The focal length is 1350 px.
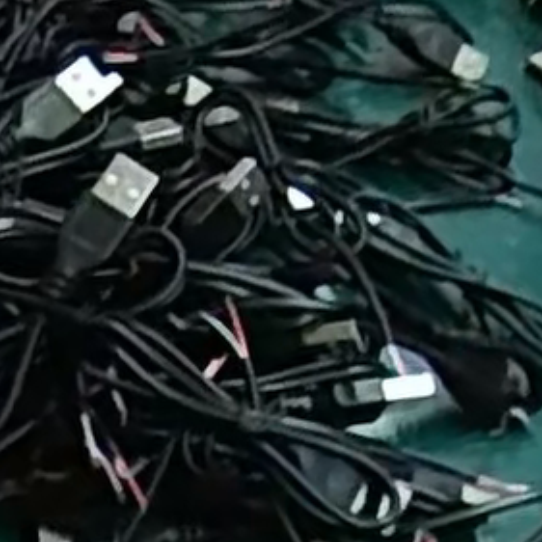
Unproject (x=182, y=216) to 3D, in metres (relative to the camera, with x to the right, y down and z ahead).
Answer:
(-0.023, -0.014, 0.344)

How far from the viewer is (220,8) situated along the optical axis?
50.4 centimetres

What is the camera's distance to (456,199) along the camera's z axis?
1.464 feet

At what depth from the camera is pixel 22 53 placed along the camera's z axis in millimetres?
375

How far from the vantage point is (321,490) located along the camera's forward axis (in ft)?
1.023

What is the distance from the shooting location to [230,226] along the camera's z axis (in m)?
0.352

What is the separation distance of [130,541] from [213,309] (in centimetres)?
5.8

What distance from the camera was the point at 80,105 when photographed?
1.163 ft

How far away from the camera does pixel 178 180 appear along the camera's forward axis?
0.354 meters

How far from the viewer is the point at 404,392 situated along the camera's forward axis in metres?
0.339

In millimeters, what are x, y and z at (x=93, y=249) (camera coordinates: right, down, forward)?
(-42, -5, 318)

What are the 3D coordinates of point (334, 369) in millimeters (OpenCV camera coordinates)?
(16, 24, 336)

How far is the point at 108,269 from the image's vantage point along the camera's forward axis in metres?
0.329
